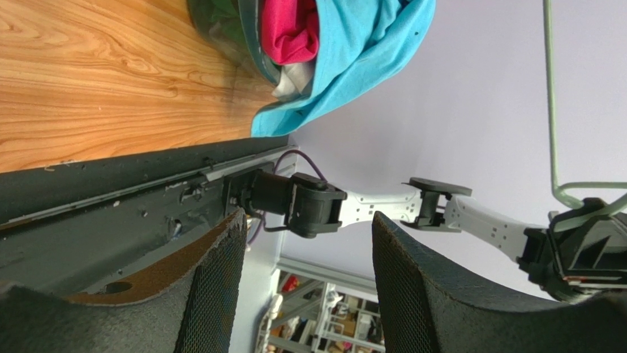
Query: Depth to pixel (172,102), please. Tell me briefly.
Result: About 350 mm.
Query: the dark bowl at (224,13) further than 640 mm from cam
Result: no
Query: What's the distance between the dark bowl at (224,13) and pixel (192,145)? Tell me briefly.
Result: Best guess: 158 mm.
Query: So which is further, pixel (192,145) or pixel (93,41)? Tell me briefly.
Result: I'd go with pixel (192,145).
